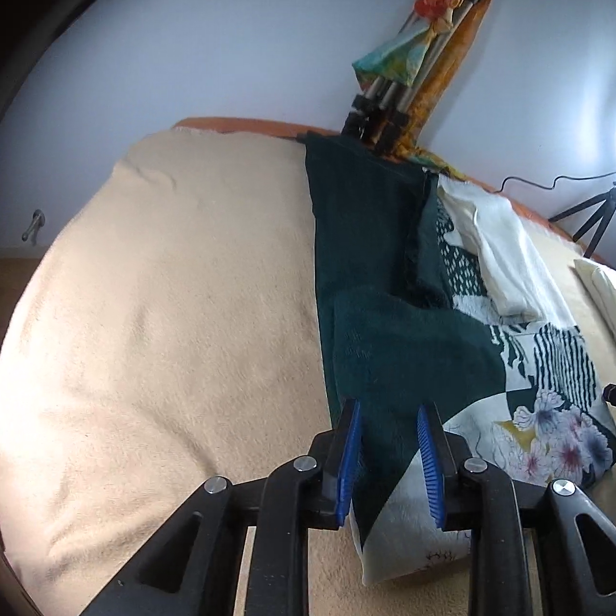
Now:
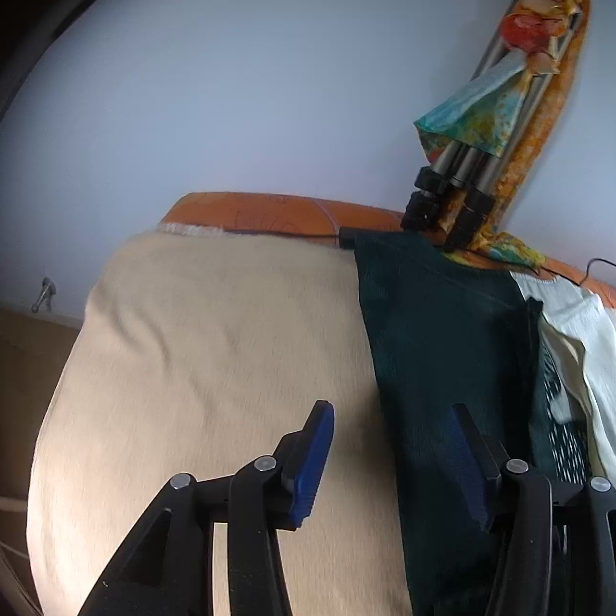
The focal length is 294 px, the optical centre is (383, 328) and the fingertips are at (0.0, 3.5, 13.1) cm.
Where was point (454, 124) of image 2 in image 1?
[378, 65]
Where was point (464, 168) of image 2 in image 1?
[388, 96]
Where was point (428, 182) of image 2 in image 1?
[360, 104]
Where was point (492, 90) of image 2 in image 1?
[404, 42]
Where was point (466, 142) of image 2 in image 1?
[388, 77]
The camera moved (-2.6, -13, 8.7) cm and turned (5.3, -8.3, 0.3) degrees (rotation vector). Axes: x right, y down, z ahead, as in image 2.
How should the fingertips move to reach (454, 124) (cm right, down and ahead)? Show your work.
Same point in image 1: (378, 65)
Lens distortion: too large to triangulate
Estimated depth ≈ 18.2 cm
Right of the camera ≈ 5.5 cm
Down from the camera ≈ -15.7 cm
Offset = (right, down, depth) - fingertips = (5.5, -15.7, 18.2) - (0.0, 3.5, 13.1) = (5.5, -19.2, 5.1) cm
Would closing now pinch that exact spot? no
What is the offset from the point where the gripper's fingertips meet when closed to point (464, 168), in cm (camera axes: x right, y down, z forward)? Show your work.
Same point in image 1: (388, 96)
Lens distortion: too large to triangulate
Estimated depth ≈ 23.1 cm
Right of the camera ≈ 7.3 cm
Down from the camera ≈ -14.5 cm
Offset = (right, down, depth) - fingertips = (7.3, -14.5, 23.1) - (0.0, 3.5, 13.1) = (7.3, -18.0, 10.0) cm
Would closing now pinch that exact spot? no
